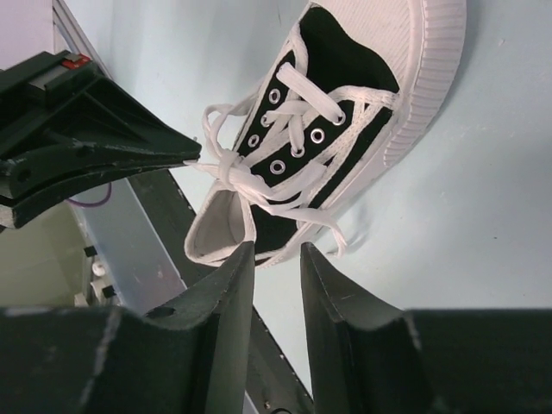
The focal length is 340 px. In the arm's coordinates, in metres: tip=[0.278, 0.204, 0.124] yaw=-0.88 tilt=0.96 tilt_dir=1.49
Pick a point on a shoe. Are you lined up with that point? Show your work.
Shoe: pixel (355, 86)
Spot straight below the gripper: (398, 201)
Gap right in the picture: about -0.006 m
Gap up in the picture: about 0.070 m
Picture right, in the arm's axes = (cos(yaw), sin(yaw)) = (cos(-0.88), sin(-0.88)) = (0.637, -0.771)
Picture up, in the arm's axes = (-sin(yaw), cos(yaw)) = (0.771, 0.637)
Move = gap right * picture right + gap up * picture up = -0.006 * (0.637, -0.771) + 0.070 * (0.771, 0.637) = (0.050, 0.049) m
Target = tip + move = (0.278, 0.204) + (0.050, 0.049) = (0.328, 0.253) m
Length of the move = sqrt(0.050^2 + 0.049^2) = 0.070 m
Lined up (within 0.02 m)? 0.070 >= 0.02, so no
